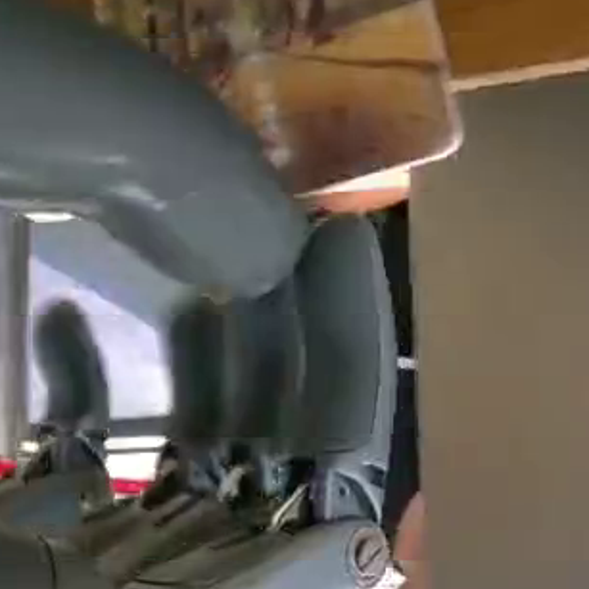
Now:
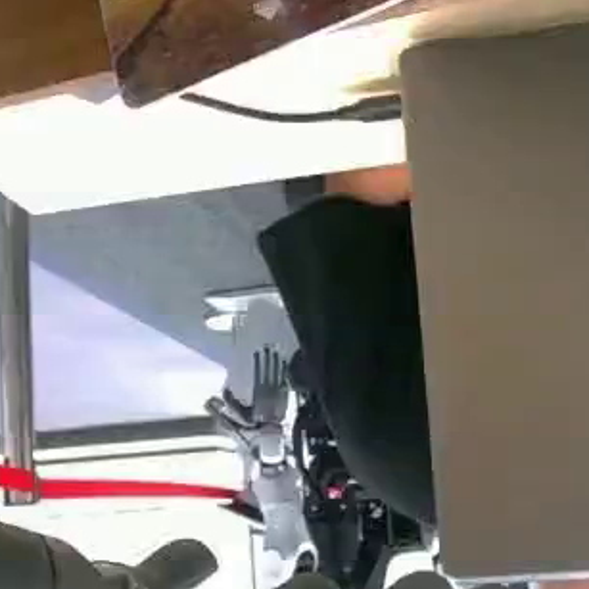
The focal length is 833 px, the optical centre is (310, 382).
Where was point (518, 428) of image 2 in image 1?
[512, 470]
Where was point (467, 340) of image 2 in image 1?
[464, 378]
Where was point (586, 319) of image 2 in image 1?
[583, 362]
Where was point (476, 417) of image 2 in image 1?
[470, 456]
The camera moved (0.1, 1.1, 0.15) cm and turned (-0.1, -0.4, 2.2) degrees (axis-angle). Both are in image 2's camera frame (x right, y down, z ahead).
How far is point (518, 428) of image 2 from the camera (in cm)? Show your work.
Same point in image 1: (512, 470)
Lens distortion: small
Without the rotation = (512, 470) rotated by (0.1, 0.4, -2.2) degrees = (521, 461)
Parallax in y = 461 − 428 = 33 px
Pixels from centre = 461 − 382 = 79 px
Depth = (focal length × move down − pixels from centre × move ahead) ÷ parallax = (833 × 1.1 − 79 × 0.15) ÷ 33 = (916.3 − 11.85) ÷ 33 = 904.45 ÷ 33 = 27.4 cm
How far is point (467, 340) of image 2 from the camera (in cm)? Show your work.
Same point in image 1: (464, 378)
Lens distortion: small
Without the rotation = (464, 378) rotated by (0.1, 0.4, -2.2) degrees = (470, 371)
Parallax in y = 371 − 340 = 31 px
Pixels from centre = 371 − 382 = -11 px
Depth = (focal length × move down − pixels from centre × move ahead) ÷ parallax = (833 × 1.1 − (-11) × 0.15) ÷ 31 = (916.3 − (-1.65)) ÷ 31 = 917.95 ÷ 31 = 29.6 cm
